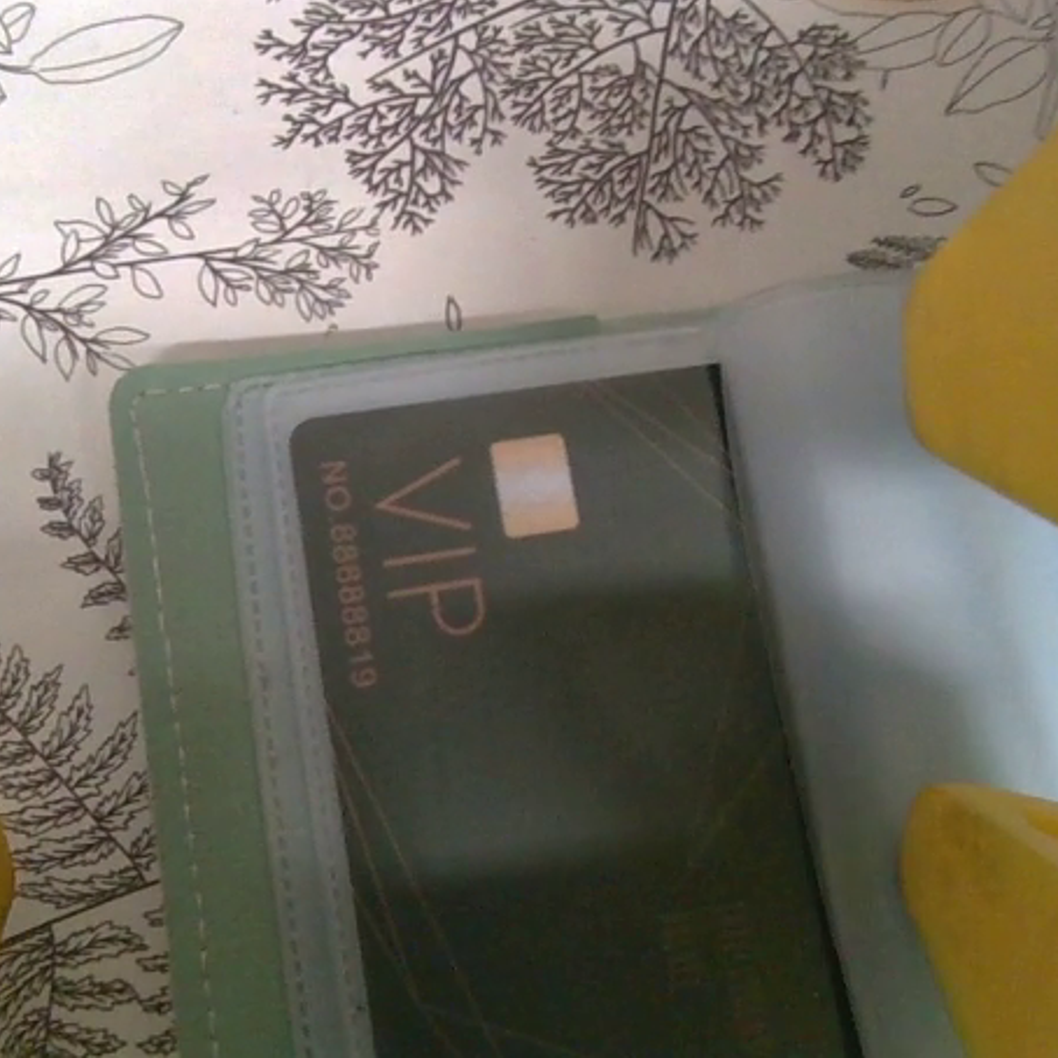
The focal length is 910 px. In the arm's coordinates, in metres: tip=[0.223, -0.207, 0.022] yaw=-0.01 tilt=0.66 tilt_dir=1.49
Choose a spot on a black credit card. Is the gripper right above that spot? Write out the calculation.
Black credit card: at (583, 872)
Spot straight below the gripper: (455, 829)
Error right in the image ≈ 0.014 m
Error up in the image ≈ -0.004 m
Image right, in the arm's axes = (cos(yaw), sin(yaw)) = (cos(-0.01), sin(-0.01)) = (1.000, -0.010)
Image up, in the arm's axes = (-sin(yaw), cos(yaw)) = (0.010, 1.000)
Move = error right × image right + error up × image up = 0.014 × (1.000, -0.010) + (-0.004) × (0.010, 1.000) = (0.014, -0.004) m
New position = tip + move = (0.223, -0.207) + (0.014, -0.004) = (0.237, -0.211) m
Distance to move = √(0.014² + (-0.004)²) = 0.015 m
Lined up (within 0.02 m)? 0.015 < 0.02, so yes
